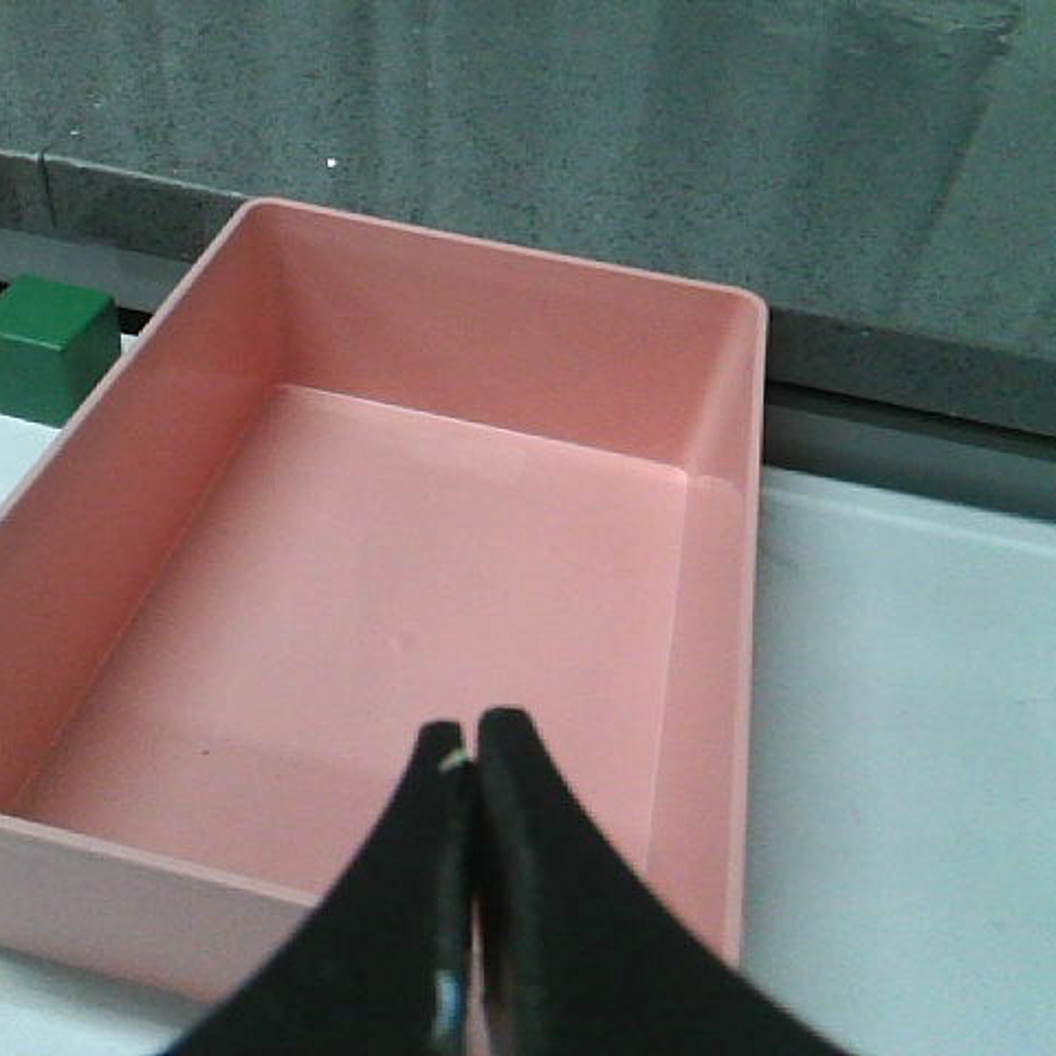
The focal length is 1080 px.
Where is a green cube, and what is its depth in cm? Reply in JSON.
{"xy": [45, 339], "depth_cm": 49.7}
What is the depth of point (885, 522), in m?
0.54
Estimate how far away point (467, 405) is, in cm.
54.5
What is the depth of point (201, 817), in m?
0.38
